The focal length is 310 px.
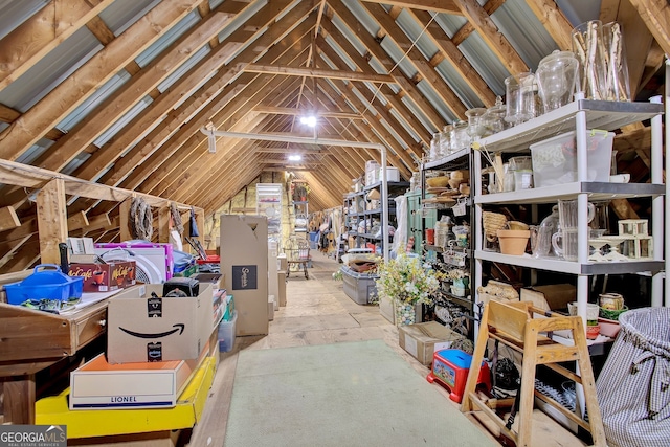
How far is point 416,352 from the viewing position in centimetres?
282

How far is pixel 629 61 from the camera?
6.80ft

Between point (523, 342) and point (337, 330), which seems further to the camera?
point (337, 330)

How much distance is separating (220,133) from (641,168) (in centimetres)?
462

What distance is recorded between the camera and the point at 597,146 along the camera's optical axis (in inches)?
72.9

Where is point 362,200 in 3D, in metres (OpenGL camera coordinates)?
(0.65, 0.54, -7.19)

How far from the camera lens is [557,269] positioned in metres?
1.92

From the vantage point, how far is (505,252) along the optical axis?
7.93ft

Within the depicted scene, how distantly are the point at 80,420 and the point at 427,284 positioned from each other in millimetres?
2612

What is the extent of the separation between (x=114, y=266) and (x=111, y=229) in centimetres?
339

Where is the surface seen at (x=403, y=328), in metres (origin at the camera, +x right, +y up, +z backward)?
(0.69, -1.05, -3.07)

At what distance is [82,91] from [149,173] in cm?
234

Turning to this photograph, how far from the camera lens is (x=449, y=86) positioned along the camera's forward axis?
150 inches

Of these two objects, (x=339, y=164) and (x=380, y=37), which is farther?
(x=339, y=164)

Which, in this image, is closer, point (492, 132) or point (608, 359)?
point (608, 359)

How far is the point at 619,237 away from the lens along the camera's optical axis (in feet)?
6.30

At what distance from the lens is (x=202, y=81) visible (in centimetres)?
338

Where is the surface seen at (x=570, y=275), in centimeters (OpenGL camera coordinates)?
(200, -45, -261)

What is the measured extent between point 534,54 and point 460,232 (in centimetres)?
175

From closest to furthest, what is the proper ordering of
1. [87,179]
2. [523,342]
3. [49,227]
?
[523,342] → [49,227] → [87,179]

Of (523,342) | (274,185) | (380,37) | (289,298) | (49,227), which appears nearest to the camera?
(523,342)

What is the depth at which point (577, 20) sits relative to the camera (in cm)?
231

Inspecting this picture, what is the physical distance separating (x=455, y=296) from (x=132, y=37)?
138 inches
